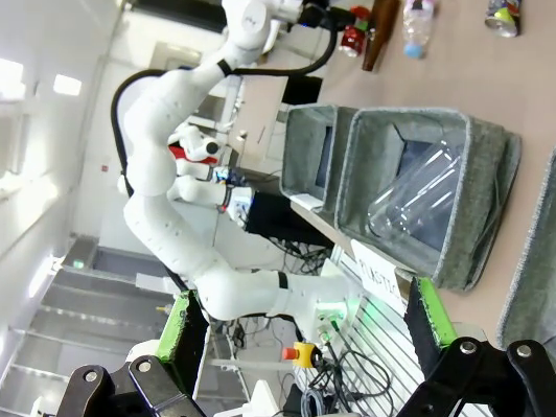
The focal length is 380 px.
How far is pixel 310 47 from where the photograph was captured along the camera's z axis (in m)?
3.12

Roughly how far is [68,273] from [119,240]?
4.277 ft

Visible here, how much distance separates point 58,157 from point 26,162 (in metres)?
1.09

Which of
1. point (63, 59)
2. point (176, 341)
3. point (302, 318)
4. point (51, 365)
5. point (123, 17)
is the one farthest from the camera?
point (123, 17)

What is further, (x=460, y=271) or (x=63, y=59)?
(x=63, y=59)

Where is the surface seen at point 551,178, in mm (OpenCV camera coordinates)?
(246, -27, 281)

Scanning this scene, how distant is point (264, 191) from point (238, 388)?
2730 mm

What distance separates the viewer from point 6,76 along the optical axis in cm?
231.5

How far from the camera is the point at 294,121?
96.4cm

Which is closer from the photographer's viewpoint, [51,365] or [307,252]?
[307,252]

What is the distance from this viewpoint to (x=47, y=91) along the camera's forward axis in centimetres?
334.8

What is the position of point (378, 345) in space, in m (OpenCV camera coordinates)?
(0.232, 0.319, 0.827)

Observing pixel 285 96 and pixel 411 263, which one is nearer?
pixel 411 263

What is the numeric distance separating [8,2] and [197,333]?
3.11 m

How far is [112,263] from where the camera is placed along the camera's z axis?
553.6 centimetres

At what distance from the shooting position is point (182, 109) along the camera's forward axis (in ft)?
2.58

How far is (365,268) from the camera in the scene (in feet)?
1.99

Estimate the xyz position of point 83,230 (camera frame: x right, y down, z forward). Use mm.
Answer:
(-3285, 374, 5847)

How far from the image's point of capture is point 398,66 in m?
0.72

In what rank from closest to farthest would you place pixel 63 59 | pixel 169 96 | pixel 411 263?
pixel 411 263
pixel 169 96
pixel 63 59

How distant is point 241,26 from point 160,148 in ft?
1.07

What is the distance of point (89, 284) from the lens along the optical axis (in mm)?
4780

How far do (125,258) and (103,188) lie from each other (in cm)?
119.0
